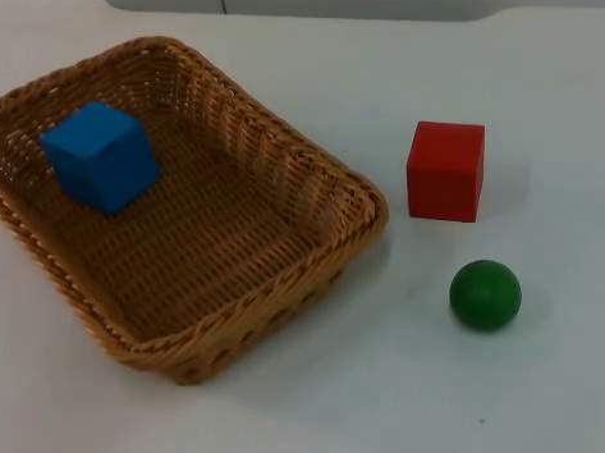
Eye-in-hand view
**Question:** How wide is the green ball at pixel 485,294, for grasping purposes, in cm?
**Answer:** 4.2

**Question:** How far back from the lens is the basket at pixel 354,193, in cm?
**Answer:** 48.2

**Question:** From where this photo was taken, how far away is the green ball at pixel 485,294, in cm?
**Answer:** 45.7

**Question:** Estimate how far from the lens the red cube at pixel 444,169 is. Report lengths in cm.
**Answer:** 51.0

